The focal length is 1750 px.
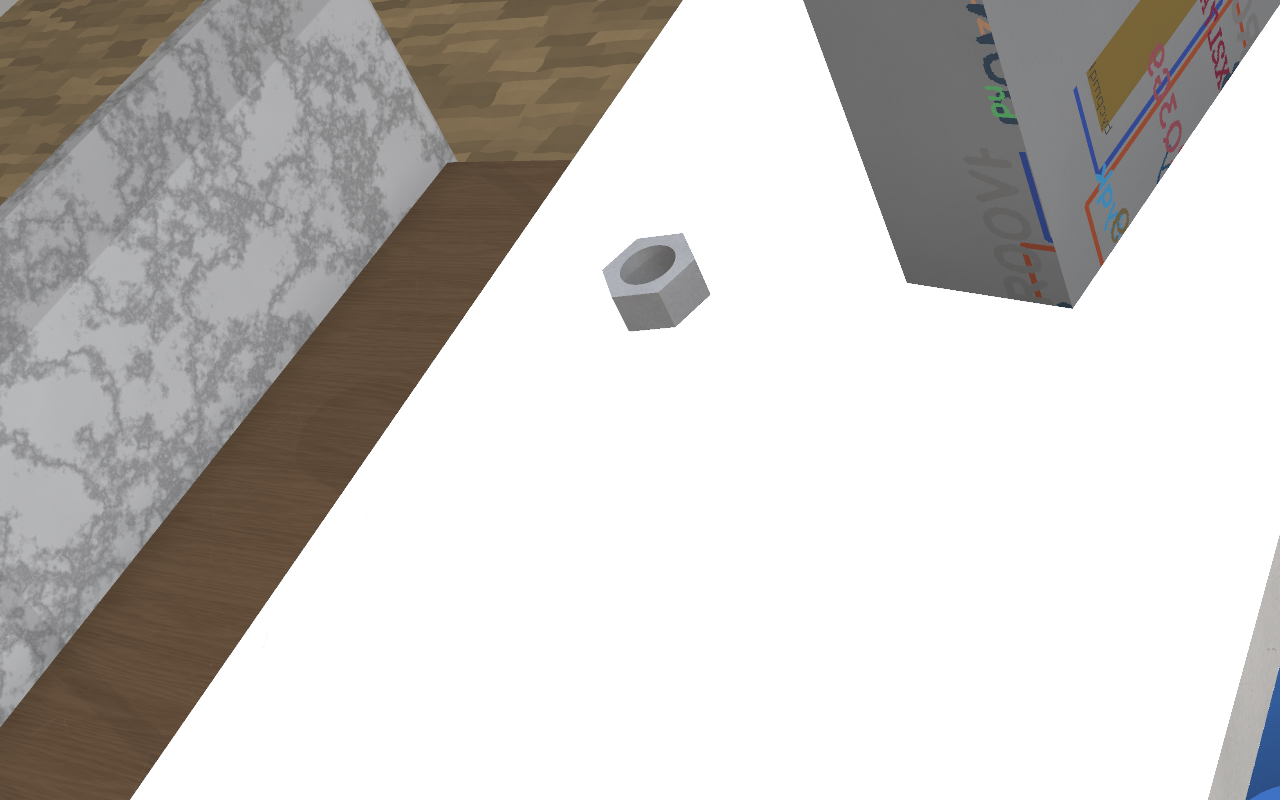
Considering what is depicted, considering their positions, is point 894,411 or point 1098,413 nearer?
point 1098,413

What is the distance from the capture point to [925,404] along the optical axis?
0.325m

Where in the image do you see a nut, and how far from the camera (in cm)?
[656, 282], 36.8 cm

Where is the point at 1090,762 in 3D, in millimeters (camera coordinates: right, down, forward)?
(66, 53, 257)

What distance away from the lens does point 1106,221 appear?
331mm

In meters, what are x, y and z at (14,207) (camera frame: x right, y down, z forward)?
(-0.458, -0.141, 1.283)

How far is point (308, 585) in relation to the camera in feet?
1.164

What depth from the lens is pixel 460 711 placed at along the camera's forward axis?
31.3 cm

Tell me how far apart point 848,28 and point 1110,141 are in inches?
2.23

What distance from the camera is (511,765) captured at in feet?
0.980

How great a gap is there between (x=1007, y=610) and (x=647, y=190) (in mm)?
166

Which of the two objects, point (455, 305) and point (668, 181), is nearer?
point (668, 181)

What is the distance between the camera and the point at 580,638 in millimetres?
315

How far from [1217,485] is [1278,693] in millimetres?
269

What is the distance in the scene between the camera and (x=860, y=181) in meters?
0.384

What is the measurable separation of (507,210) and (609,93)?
1993 millimetres

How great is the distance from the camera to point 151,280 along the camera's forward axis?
4.556 ft

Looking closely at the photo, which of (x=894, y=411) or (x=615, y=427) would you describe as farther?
(x=615, y=427)
